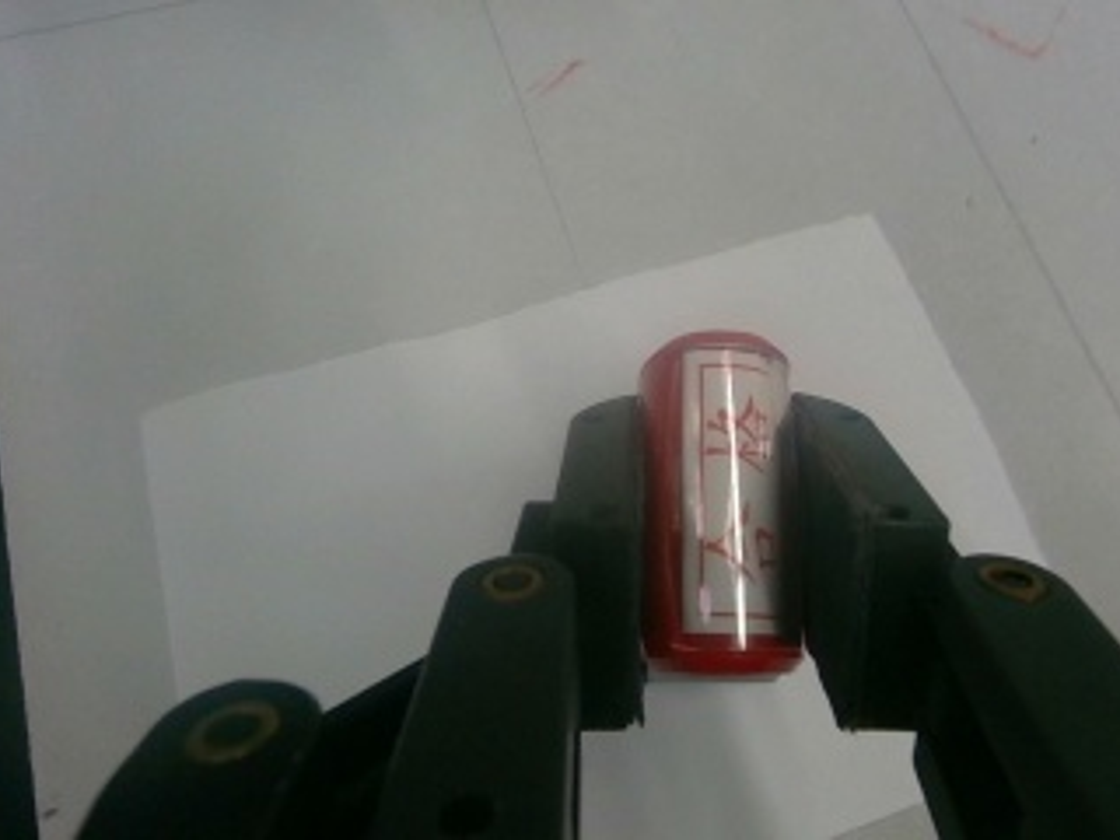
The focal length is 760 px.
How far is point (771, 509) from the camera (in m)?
0.090
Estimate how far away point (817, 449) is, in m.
0.087
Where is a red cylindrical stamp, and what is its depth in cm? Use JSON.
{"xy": [722, 628], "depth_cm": 8.4}
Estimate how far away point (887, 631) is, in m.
0.074
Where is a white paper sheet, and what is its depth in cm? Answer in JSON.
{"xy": [344, 474], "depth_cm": 13.4}
